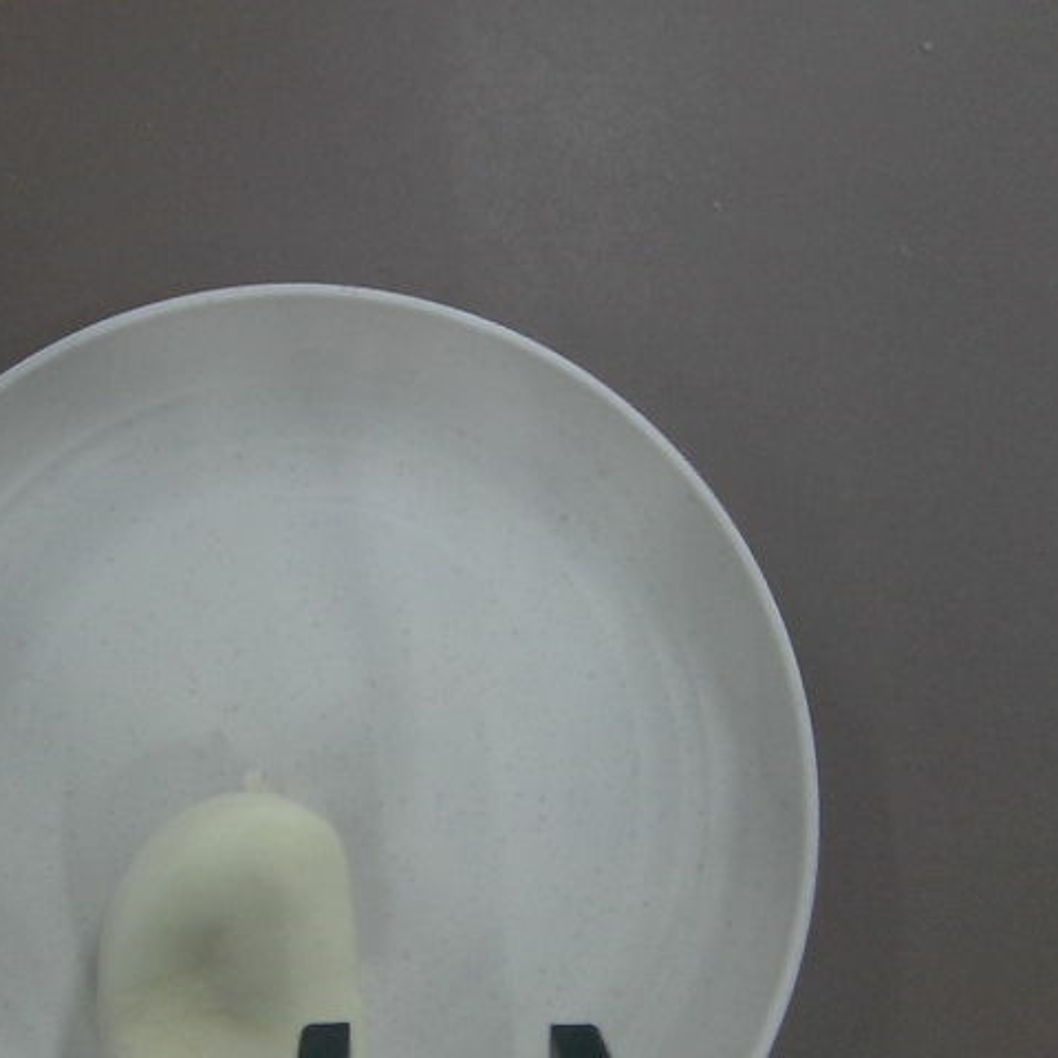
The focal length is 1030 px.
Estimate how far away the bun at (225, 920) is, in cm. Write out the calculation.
Actual size ≈ 5.0 cm
Edges: (106, 920), (353, 920)
Size in pixels = 353 - 106 = 247 px
Depth = focal length · actual size / size in pixels = 1030 · 5.0 / 247 = 20.9 cm
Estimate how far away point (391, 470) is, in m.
0.231
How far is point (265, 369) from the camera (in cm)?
22.6
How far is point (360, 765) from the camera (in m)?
0.218
